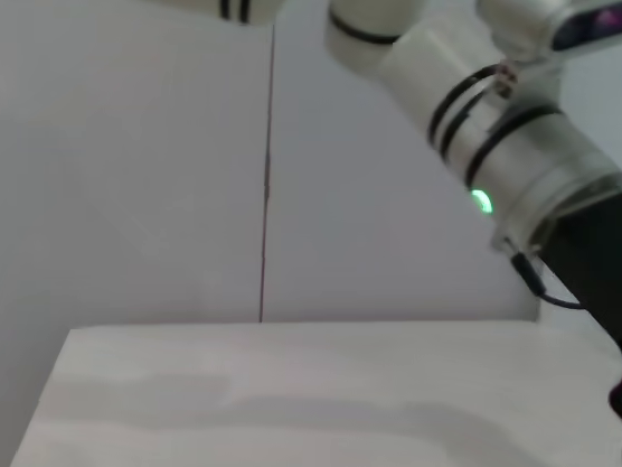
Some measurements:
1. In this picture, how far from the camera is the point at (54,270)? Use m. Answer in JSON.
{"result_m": 0.741}
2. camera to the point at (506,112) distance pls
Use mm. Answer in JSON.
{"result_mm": 393}
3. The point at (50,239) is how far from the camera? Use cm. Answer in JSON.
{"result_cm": 73.5}
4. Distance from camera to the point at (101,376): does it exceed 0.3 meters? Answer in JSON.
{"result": true}
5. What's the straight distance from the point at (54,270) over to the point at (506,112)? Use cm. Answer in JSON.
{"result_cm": 53.5}
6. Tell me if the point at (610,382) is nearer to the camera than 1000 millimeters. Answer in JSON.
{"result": true}
